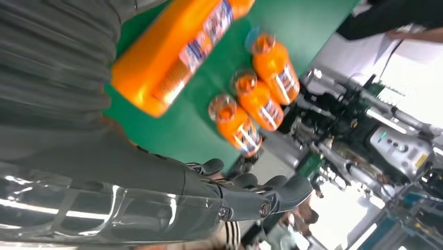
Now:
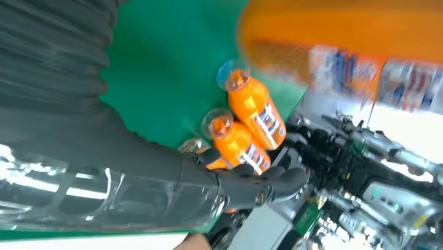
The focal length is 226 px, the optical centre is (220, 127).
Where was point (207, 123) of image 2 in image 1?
[234, 81]
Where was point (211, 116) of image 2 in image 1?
[238, 75]
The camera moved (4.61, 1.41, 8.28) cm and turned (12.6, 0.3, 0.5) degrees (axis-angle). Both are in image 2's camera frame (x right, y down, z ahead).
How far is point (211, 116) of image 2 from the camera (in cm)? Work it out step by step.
In image 1: (238, 75)
Lens distortion: small
Corrected for the turn = (238, 75) rotated by (-12.6, -0.3, -0.5) degrees = (236, 125)
Shift in x = 236 − 211 = 25 px
Pixels from centre = 236 − 220 = 16 px
Depth = (focal length × move right − pixels from centre × move ahead) / shift = (226 × 4.61 − 16 × 8.28) / 25 = (1041.86 − 132.48) / 25 = 909.38 / 25 = 36.4 cm
